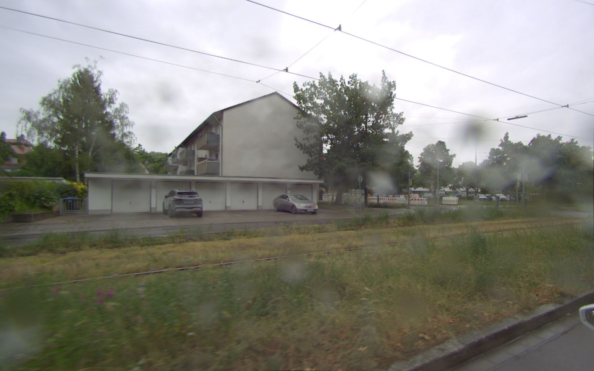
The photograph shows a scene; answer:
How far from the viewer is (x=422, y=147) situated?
46081 mm

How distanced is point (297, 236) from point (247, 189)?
15.7 meters

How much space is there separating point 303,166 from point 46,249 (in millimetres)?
24261

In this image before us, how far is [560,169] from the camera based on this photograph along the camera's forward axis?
43.2m

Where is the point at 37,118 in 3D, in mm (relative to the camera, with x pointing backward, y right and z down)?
(-31976, -27487, -7010)

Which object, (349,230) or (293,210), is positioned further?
(293,210)

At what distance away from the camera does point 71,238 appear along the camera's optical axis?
857cm

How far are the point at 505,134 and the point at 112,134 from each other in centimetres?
5307

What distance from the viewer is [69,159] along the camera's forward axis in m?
32.6

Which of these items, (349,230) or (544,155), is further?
(544,155)

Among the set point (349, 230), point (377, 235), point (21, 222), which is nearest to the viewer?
point (377, 235)

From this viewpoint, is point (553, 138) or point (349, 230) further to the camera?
point (553, 138)

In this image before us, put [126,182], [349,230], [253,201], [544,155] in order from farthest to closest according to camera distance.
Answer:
1. [544,155]
2. [253,201]
3. [126,182]
4. [349,230]

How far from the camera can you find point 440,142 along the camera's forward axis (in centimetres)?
4454

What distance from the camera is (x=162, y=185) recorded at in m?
22.0

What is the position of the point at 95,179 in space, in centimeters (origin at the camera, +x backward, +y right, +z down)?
(-1986, -1330, -54)

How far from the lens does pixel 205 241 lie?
9022 mm

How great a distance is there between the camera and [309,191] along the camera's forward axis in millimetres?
28282

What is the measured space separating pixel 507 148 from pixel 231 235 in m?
46.2

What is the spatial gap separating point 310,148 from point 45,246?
1134 inches

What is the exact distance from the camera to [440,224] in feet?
46.3

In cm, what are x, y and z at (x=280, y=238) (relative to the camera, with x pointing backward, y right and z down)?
(-979, -60, 157)

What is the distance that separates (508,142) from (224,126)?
125 feet
